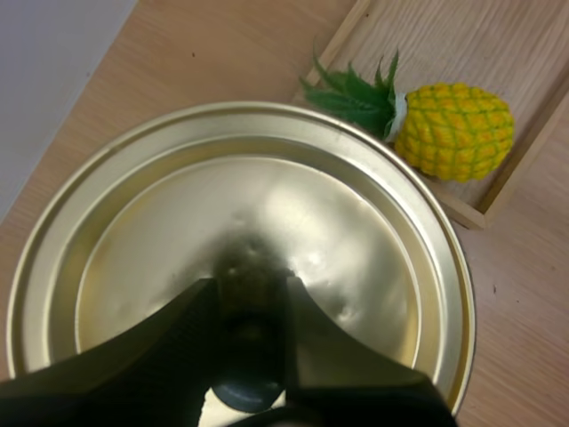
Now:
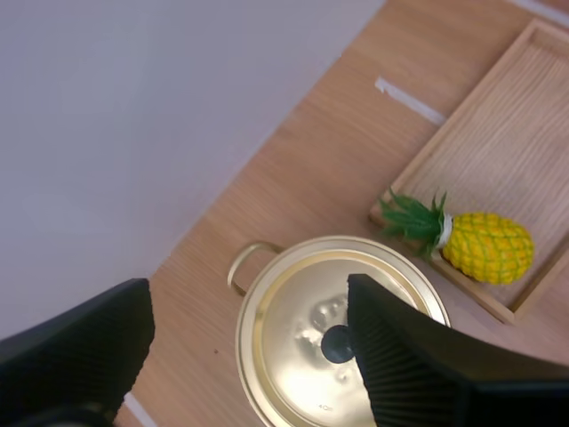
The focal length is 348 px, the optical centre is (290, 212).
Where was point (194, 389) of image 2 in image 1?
hidden
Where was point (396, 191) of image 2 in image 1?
[325, 67]
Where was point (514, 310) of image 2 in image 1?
[484, 211]
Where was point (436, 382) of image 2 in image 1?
on the gripper
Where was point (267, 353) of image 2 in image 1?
hidden
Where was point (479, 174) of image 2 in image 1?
[432, 36]
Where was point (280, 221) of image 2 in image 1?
hidden
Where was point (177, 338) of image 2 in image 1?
hidden
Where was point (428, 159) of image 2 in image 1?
[365, 20]
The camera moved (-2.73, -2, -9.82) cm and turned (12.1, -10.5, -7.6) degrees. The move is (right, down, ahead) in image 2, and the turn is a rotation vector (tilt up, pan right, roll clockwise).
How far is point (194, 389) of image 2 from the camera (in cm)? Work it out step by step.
Same point in image 1: hidden, so can't triangulate
Depth by eye ≈ 36.1 cm
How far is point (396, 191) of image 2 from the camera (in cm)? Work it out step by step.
Same point in image 1: (325, 67)
Lens distortion: small
With the camera's turn undone = (325, 67) rotated by (-12.1, 10.5, 7.6) degrees = (401, 153)
Parallax in y = 153 - 191 = -38 px
Pixels from centre = 153 - 212 = -59 px
Depth = (focal length · move down - pixels from centre · move ahead) / parallax = (348 · (-2) - (-59) · (-9.82)) / (-38) = (-696 - 579.38) / (-38) = -1275.38 / (-38) = 33.6 cm
